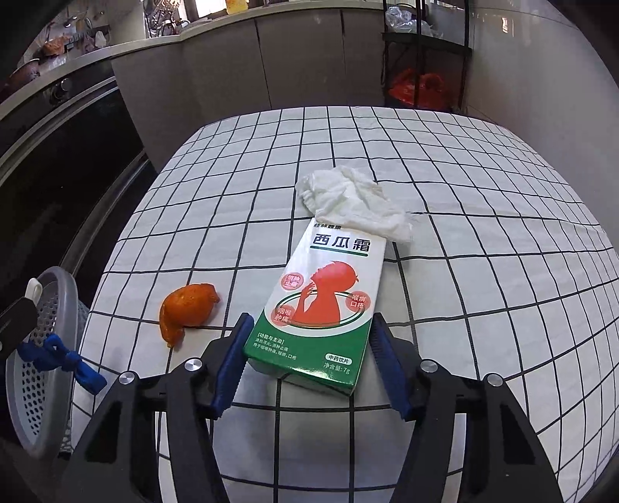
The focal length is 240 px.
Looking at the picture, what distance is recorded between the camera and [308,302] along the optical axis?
115 millimetres

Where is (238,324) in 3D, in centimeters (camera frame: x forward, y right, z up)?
(10.7, -3.4, -2.8)

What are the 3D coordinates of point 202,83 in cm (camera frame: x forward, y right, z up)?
(79.5, -50.7, 85.1)

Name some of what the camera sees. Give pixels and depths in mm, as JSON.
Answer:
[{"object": "orange peel", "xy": [188, 310], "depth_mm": 134}, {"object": "checked tablecloth", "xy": [503, 232], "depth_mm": 165}, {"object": "crumpled white tissue", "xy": [356, 205], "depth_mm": 154}]

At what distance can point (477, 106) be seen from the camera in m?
0.509

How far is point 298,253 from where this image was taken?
13.7 centimetres

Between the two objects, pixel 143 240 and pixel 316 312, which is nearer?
pixel 316 312

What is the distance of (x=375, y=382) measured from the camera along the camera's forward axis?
114mm

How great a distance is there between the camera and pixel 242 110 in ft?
3.098

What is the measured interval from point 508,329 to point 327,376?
131 mm

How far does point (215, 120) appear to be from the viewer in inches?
38.12

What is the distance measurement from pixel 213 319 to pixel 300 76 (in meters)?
1.097

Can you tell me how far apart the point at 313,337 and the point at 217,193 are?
200mm

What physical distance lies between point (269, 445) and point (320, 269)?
0.102m

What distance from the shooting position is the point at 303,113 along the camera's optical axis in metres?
0.342

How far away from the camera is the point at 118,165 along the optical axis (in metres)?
0.474

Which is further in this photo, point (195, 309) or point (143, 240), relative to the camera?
point (143, 240)

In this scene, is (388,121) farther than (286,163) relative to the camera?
Yes
